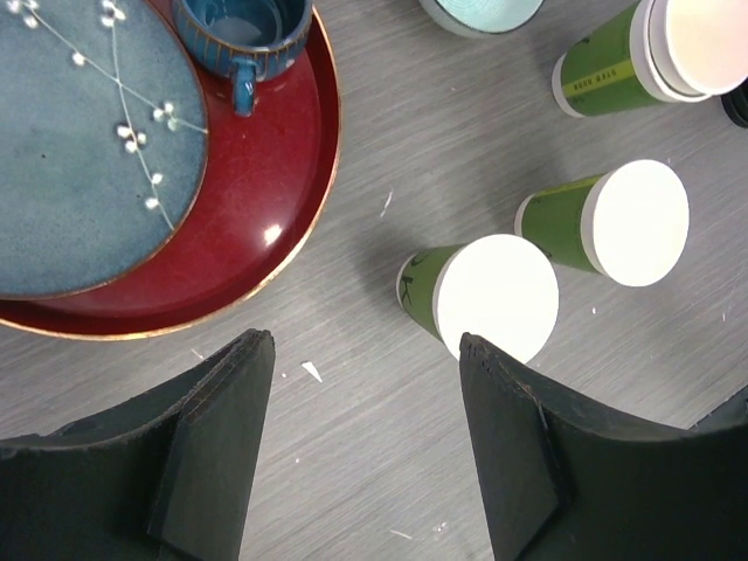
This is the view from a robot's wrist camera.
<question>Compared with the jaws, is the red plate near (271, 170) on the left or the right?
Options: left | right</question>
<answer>left</answer>
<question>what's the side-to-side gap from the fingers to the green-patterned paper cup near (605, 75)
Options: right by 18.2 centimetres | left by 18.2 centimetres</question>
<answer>right by 18.2 centimetres</answer>
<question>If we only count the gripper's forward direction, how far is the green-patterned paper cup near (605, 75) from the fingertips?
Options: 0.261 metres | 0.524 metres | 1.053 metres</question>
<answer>0.261 metres</answer>
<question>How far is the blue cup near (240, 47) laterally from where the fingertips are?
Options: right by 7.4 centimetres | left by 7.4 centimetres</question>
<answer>left by 7.4 centimetres</answer>
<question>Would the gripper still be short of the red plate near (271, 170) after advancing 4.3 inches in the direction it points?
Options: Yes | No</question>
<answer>Yes</answer>
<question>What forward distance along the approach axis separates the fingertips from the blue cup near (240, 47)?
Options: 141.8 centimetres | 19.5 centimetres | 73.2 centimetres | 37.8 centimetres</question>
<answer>19.5 centimetres</answer>
